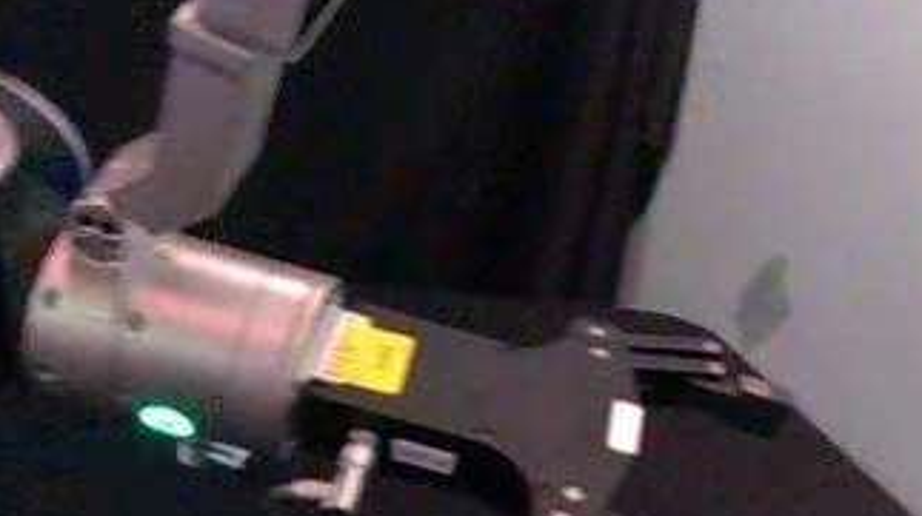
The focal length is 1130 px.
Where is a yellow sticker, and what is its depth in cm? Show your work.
Location: (369, 357)
Edge pixels: (337, 347), (409, 365)
Apparent size = √((409 − 337)² + (365 − 347)²) = 74 px
Actual size ≈ 2.2 cm
Distance from the camera = focal length × actual size / apparent size = 1130 × 2.2 / 74 = 33.6 cm
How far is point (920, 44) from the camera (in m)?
0.665
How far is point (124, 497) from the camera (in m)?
0.474
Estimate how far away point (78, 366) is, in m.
0.308
